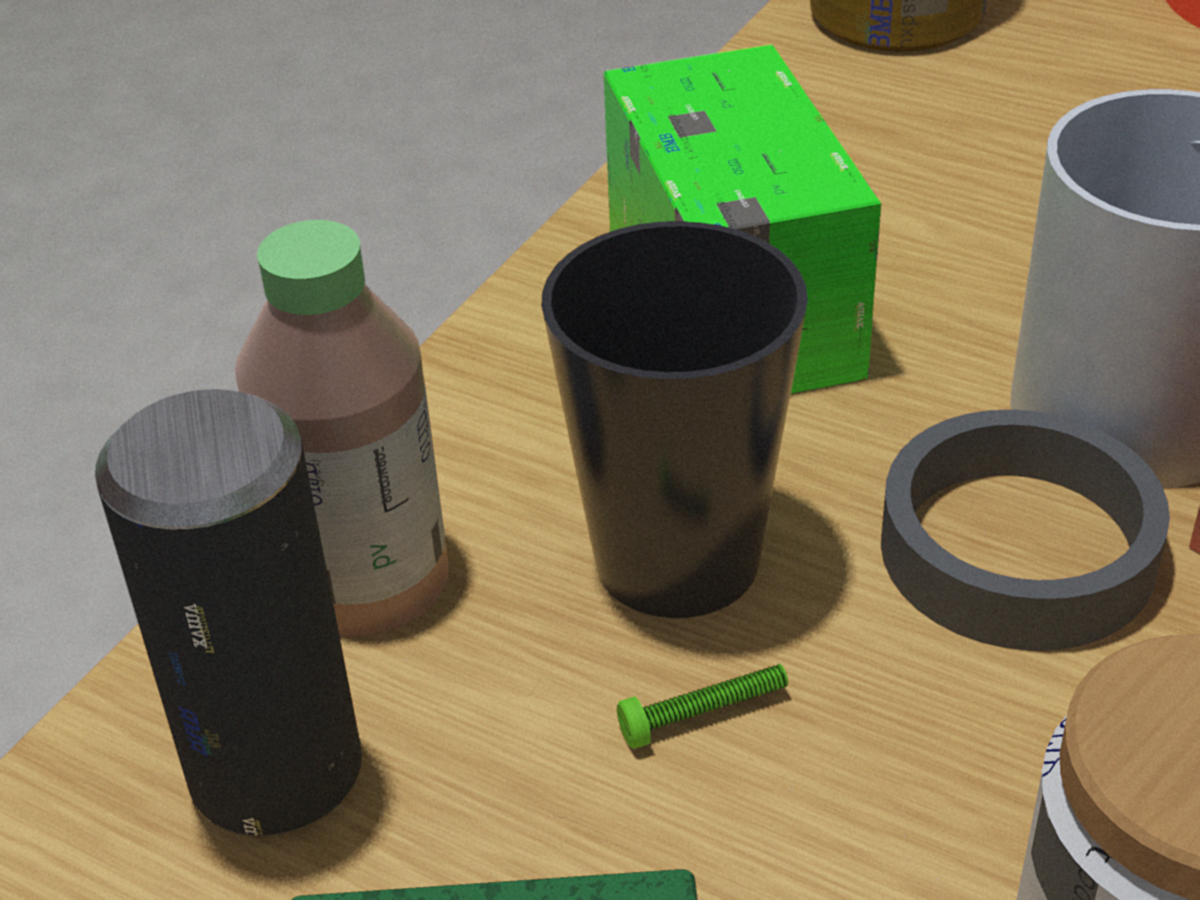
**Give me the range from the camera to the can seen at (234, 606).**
Somewhere near 46.1 centimetres.

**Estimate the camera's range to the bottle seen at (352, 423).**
Its depth is about 53.0 centimetres.

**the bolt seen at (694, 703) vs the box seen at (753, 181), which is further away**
The box lies farther out.

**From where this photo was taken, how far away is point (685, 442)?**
About 52.6 centimetres from the camera.

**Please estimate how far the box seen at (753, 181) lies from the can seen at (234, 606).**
27.0 centimetres

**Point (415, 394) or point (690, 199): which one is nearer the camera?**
Point (415, 394) sits closer.

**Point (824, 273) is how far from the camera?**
It's 64.0 centimetres away.

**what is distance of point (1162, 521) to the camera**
It's about 58.0 centimetres away.

